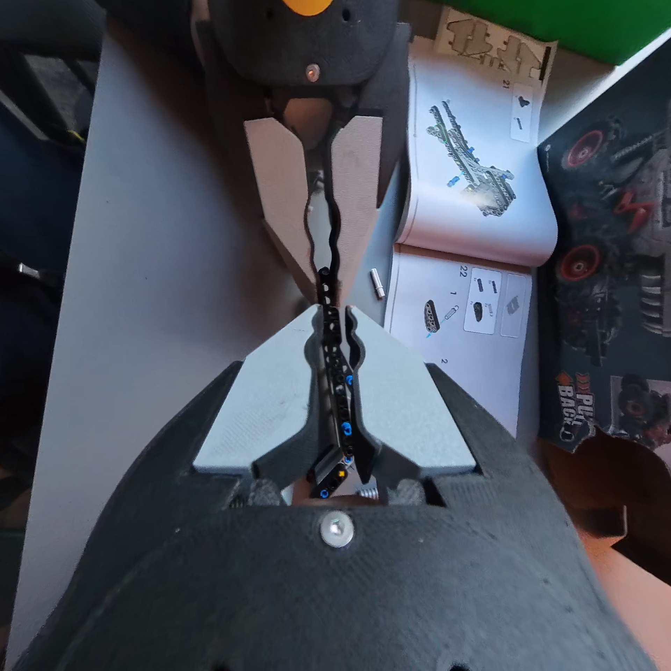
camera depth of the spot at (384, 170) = 5.7 in.
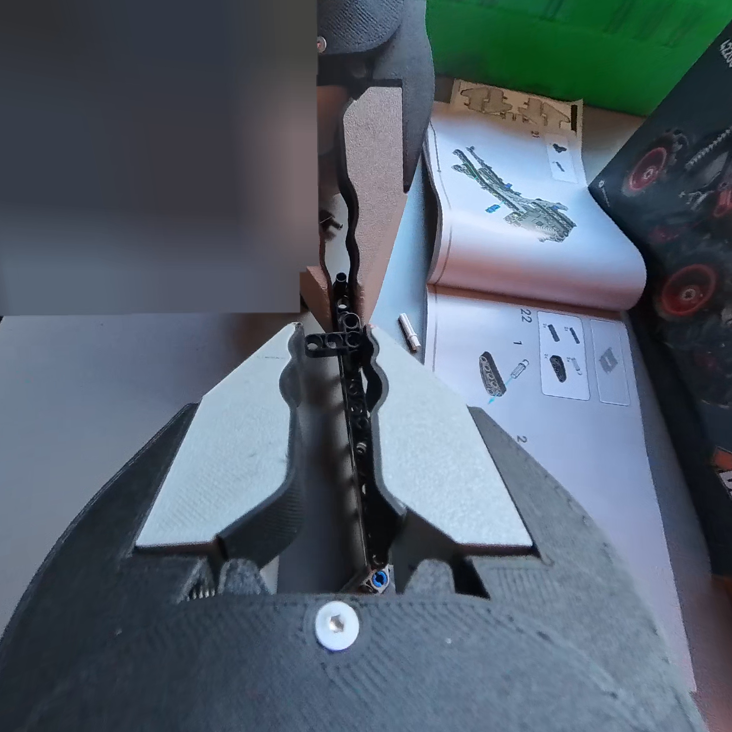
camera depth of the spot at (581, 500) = 8.0 in.
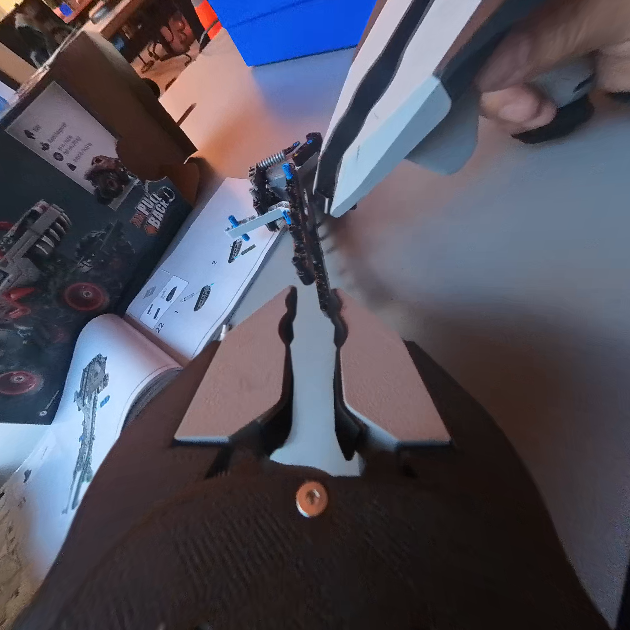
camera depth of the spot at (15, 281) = 8.1 in.
